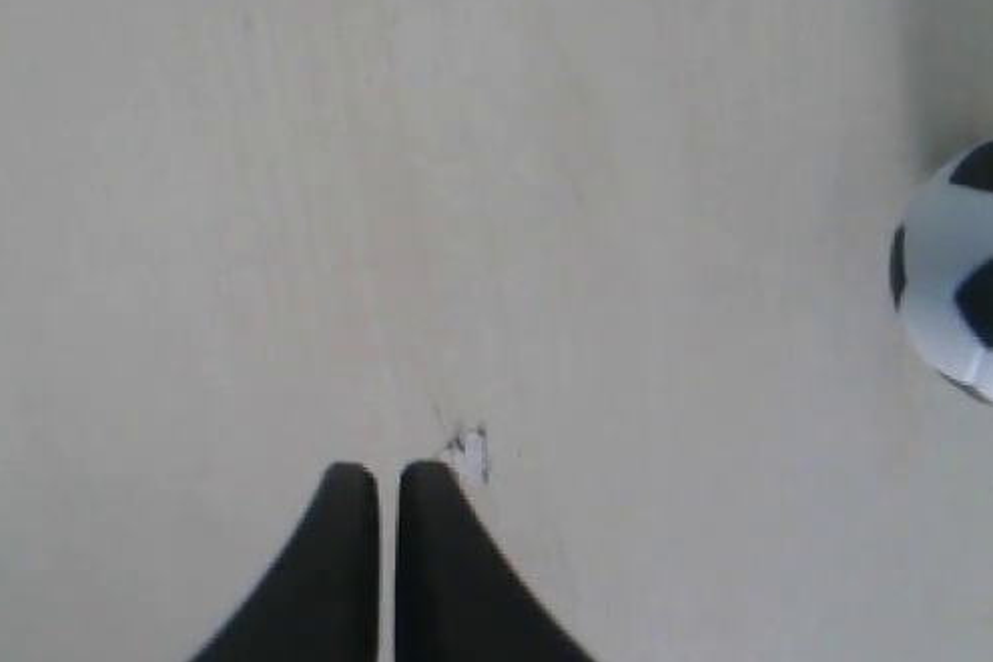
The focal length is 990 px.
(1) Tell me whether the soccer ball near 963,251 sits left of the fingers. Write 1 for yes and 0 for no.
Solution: 0
